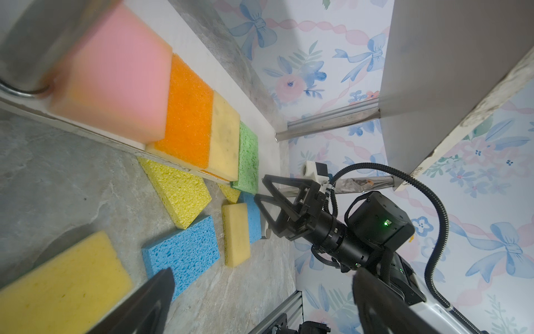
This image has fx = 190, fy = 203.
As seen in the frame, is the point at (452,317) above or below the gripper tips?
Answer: In the frame, the point at (452,317) is below the gripper tips.
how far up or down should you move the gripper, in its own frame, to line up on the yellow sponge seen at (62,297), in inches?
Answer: For the arm to point straight at the yellow sponge seen at (62,297), its up/down shift in the gripper frame is 2.7 inches down.
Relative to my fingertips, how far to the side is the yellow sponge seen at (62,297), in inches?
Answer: Roughly 6.6 inches to the left for the yellow sponge seen at (62,297).
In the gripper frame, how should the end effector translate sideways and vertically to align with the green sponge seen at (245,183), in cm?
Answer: The in-plane displacement from the gripper axis to the green sponge seen at (245,183) amounts to 3.1 centimetres to the left and 8.0 centimetres down.
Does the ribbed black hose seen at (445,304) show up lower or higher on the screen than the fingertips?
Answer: In the picture, the ribbed black hose seen at (445,304) appears lower than the fingertips.
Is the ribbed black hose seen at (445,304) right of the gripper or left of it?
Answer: That's right.
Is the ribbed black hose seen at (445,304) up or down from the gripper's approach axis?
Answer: In the gripper's own frame, pointing straight at the ribbed black hose seen at (445,304) requires the gripper to move down.
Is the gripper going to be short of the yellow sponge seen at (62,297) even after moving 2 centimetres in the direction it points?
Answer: Yes
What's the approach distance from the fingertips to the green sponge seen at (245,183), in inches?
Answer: About 8.6 inches along the axis.
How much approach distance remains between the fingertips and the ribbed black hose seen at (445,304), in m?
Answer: The ribbed black hose seen at (445,304): 0.112 metres.
